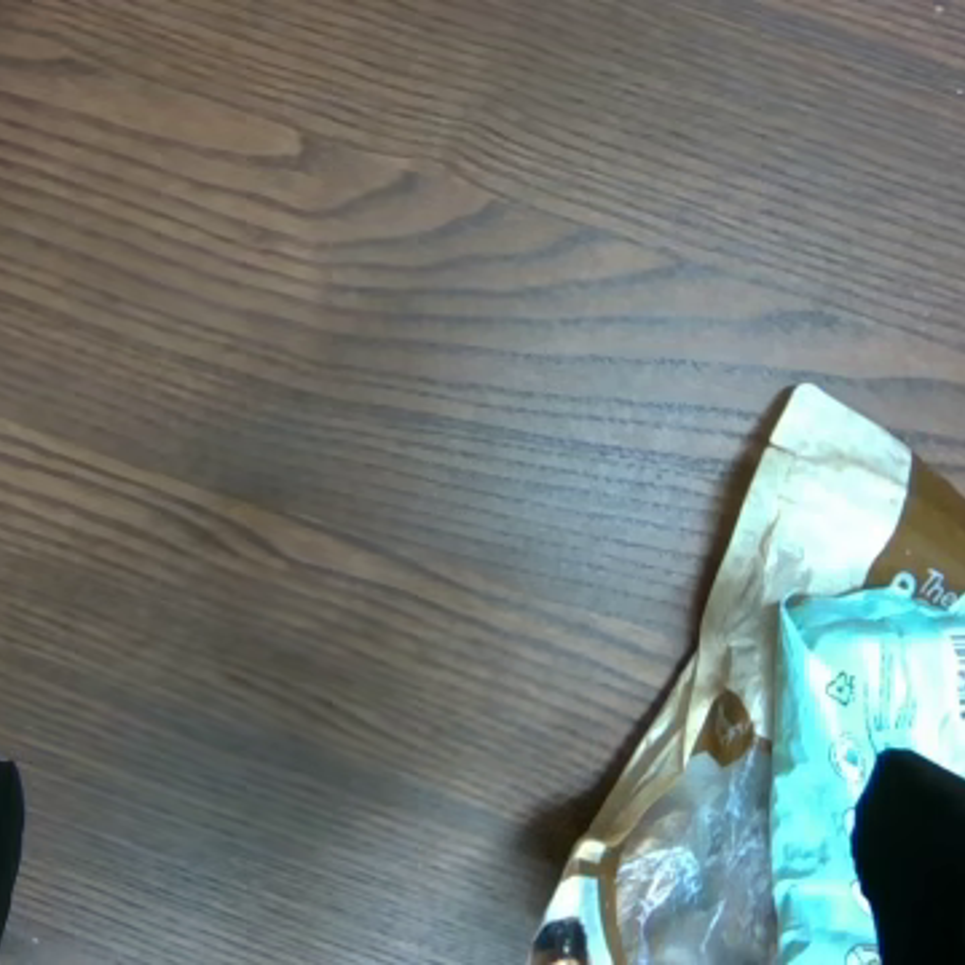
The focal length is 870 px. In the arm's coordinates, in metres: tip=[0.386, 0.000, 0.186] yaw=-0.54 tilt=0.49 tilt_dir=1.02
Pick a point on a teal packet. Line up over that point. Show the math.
Teal packet: at (896, 674)
Going straight down, the gripper lands at: (417, 605)
Gap right in the picture ≈ 0.132 m
Gap up in the picture ≈ -0.013 m
Picture right, in the arm's axes = (cos(yaw), sin(yaw)) = (cos(-0.54), sin(-0.54)) = (0.858, -0.514)
Picture up, in the arm's axes = (-sin(yaw), cos(yaw)) = (0.514, 0.858)
Move = gap right × picture right + gap up × picture up = 0.132 × (0.858, -0.514) + (-0.013) × (0.514, 0.858) = (0.107, -0.079) m
Target = tip + move = (0.386, 0.000) + (0.107, -0.079) = (0.493, -0.079) m
Length of the move = √(0.107² + (-0.079)²) = 0.133 m
Lined up before moving (within 0.02 m)? 0.133 ≥ 0.02, so no
